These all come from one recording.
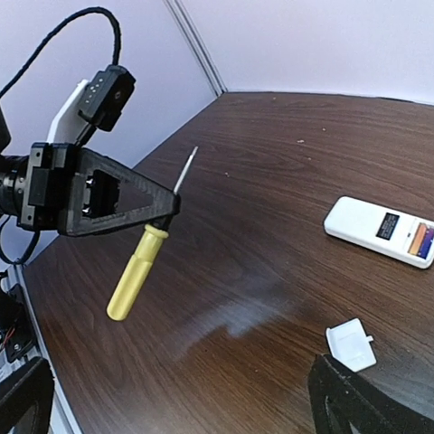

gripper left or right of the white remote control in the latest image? left
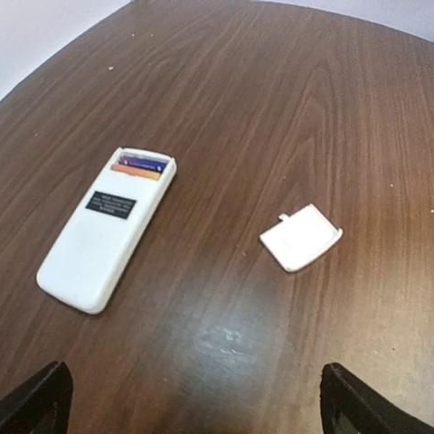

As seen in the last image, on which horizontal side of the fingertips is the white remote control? left
